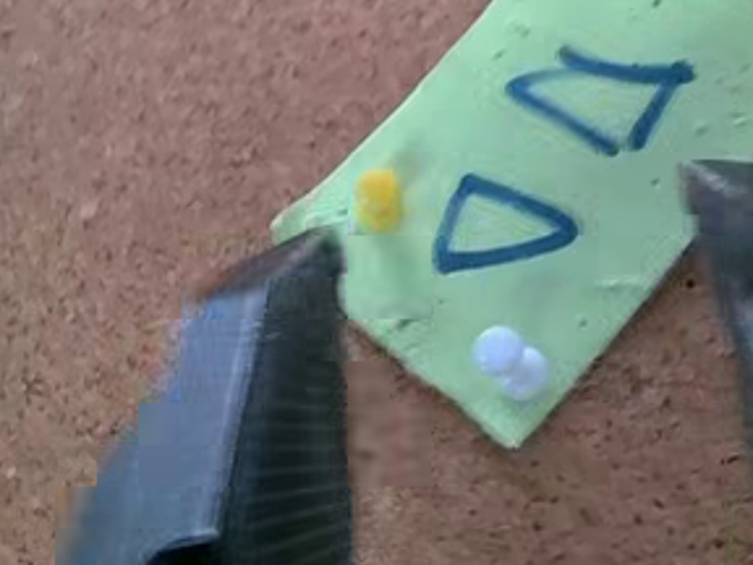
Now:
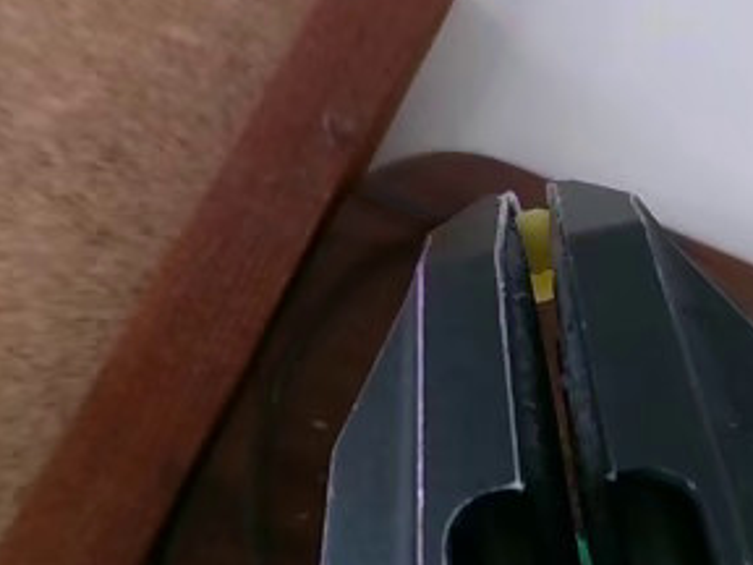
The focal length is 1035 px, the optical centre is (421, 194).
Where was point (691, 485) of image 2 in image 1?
on the gripper
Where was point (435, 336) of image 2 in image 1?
on the gripper
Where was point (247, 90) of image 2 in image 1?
out of view
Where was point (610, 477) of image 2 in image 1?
on the gripper
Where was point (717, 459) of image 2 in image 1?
on the gripper
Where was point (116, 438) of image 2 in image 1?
out of view
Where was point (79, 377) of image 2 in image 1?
out of view
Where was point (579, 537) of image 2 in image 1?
on the gripper
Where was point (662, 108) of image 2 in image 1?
out of view
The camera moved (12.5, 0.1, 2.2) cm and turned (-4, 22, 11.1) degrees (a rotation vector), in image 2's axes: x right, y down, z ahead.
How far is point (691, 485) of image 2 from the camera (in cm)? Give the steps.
Match in image 1: it moves with the camera, so can't triangulate
Depth ≈ 6.1 cm
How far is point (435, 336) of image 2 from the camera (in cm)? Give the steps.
Match in image 1: it moves with the camera, so can't triangulate
Depth ≈ 7.6 cm
